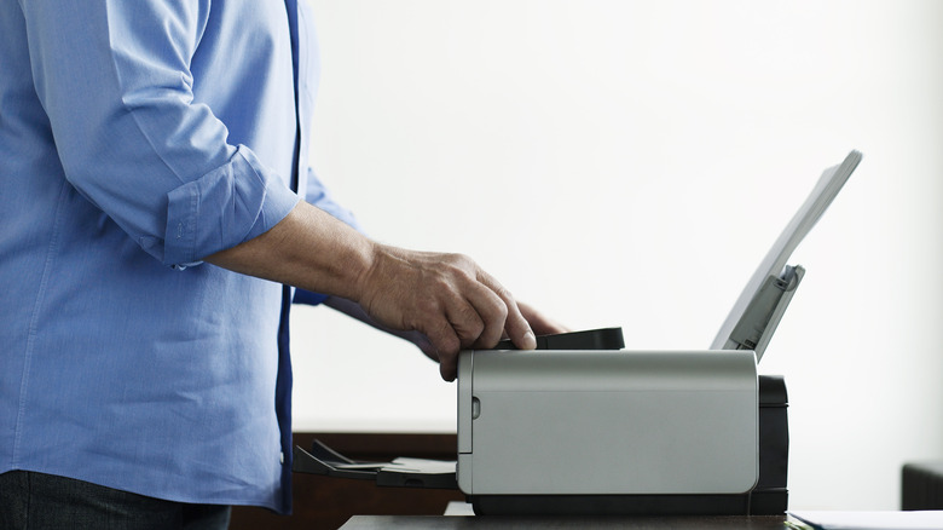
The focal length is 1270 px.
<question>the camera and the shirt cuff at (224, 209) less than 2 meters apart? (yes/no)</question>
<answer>yes</answer>
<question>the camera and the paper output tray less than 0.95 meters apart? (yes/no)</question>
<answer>no</answer>
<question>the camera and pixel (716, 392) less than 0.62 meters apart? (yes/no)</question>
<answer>no</answer>
